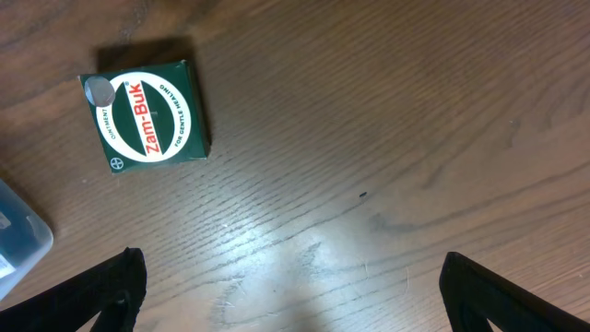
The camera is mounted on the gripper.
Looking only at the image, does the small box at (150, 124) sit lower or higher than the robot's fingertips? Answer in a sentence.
The small box at (150, 124) is higher in the image.
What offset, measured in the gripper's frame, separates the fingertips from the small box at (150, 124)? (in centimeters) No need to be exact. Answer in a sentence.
Shift 9 centimetres to the left, 2 centimetres up and 10 centimetres forward.
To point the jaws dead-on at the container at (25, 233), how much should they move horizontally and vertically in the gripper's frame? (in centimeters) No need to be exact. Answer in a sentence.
The gripper should go 19 centimetres to the left and 6 centimetres down.
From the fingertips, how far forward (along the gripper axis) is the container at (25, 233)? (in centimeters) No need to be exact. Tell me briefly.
9 centimetres along the approach axis.
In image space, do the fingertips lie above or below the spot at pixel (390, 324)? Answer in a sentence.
The fingertips appear above the spot at pixel (390, 324) in the photo.
